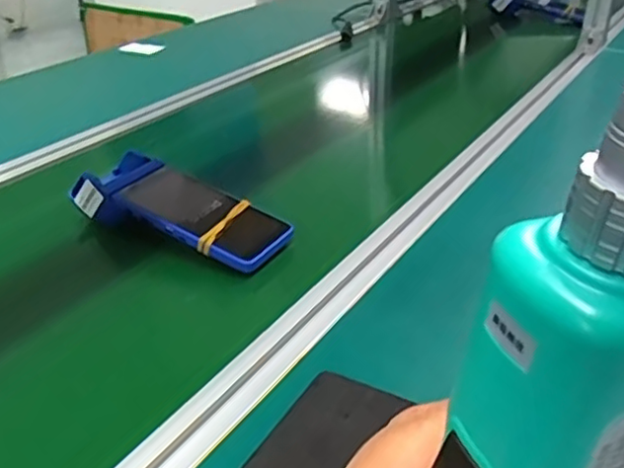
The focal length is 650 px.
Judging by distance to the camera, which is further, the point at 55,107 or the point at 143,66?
the point at 143,66

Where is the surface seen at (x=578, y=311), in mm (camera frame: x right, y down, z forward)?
(37, 11, 89)

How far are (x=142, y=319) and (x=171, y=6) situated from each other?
1.930 metres

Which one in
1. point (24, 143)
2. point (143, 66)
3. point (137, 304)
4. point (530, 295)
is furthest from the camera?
point (143, 66)

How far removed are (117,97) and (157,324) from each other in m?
0.520

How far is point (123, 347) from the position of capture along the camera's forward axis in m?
0.941

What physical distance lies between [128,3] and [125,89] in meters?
1.548

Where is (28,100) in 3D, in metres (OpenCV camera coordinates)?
(-0.495, -0.233, 1.129)

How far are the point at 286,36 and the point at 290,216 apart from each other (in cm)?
139.1

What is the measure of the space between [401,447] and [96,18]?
105.40 inches

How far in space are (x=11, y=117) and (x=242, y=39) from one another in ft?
1.818

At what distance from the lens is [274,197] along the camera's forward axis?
8.650ft

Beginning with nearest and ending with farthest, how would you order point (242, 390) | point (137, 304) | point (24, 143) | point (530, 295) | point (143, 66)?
point (530, 295)
point (242, 390)
point (137, 304)
point (24, 143)
point (143, 66)

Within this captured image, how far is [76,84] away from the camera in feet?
3.906

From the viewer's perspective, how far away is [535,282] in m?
0.094

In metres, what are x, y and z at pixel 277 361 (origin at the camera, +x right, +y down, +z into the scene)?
(-0.022, 0.083, 0.421)

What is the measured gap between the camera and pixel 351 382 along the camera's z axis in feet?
1.491

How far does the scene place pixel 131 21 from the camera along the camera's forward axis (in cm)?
248.0

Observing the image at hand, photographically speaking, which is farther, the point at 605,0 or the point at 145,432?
the point at 605,0

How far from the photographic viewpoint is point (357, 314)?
46.5 centimetres

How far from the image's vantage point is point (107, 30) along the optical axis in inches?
99.61

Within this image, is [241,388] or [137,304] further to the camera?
[137,304]

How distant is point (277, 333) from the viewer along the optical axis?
1.409 ft
